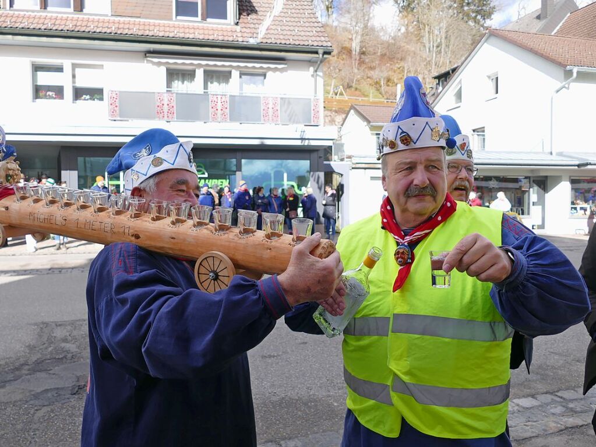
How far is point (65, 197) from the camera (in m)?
1.81
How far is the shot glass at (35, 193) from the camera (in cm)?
186.6
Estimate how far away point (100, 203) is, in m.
1.75
